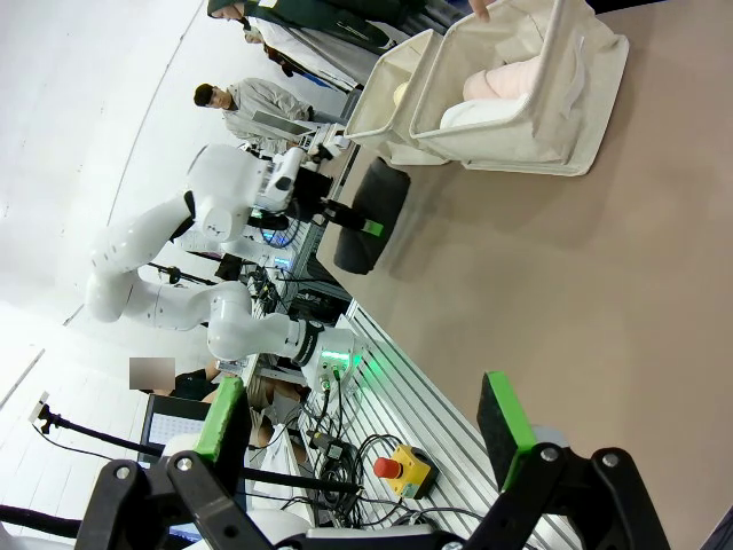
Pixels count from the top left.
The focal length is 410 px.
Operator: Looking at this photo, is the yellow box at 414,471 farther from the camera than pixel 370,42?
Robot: No.
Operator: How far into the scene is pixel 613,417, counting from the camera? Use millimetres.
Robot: About 319 millimetres from the camera.
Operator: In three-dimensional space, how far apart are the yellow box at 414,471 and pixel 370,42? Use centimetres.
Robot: 170.6 centimetres or so.
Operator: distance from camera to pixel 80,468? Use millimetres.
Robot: About 2178 millimetres from the camera.
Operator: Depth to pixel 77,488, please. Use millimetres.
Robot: 2017 millimetres, roughly.
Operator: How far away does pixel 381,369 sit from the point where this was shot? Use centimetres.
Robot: Around 98.6 centimetres.
